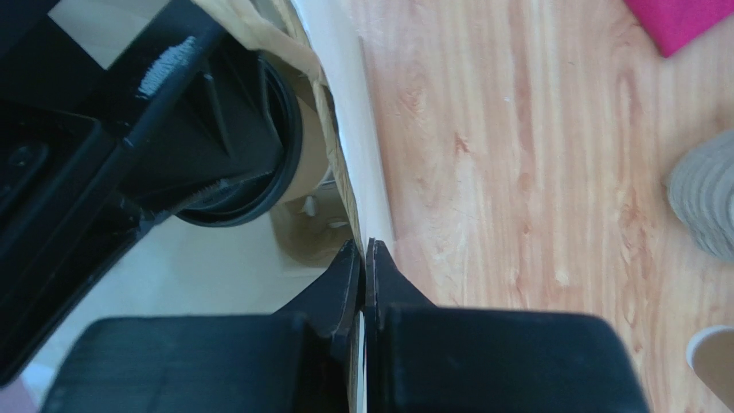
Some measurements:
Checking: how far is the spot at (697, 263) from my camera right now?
About 14.6 inches
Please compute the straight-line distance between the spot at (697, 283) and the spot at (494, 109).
About 10.9 inches
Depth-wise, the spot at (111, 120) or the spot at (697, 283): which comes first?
The spot at (111, 120)
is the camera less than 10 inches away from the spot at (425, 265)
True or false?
False
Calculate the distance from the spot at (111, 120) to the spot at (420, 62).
About 12.7 inches
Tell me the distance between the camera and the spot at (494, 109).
About 14.1 inches
